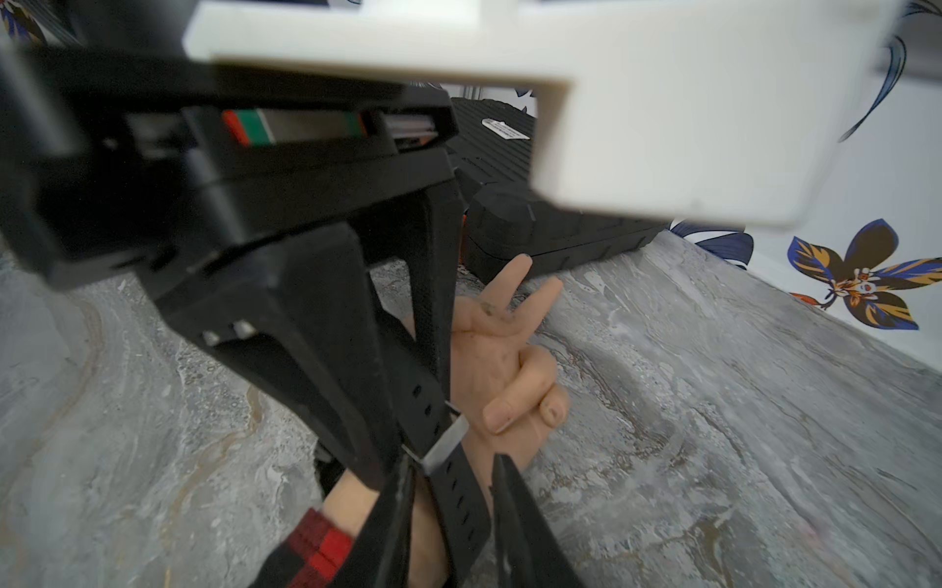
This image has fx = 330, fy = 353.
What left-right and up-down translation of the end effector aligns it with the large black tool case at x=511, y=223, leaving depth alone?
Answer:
Right by 4.3 centimetres, up by 1.1 centimetres
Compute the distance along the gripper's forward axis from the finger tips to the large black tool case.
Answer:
Approx. 20.4 centimetres
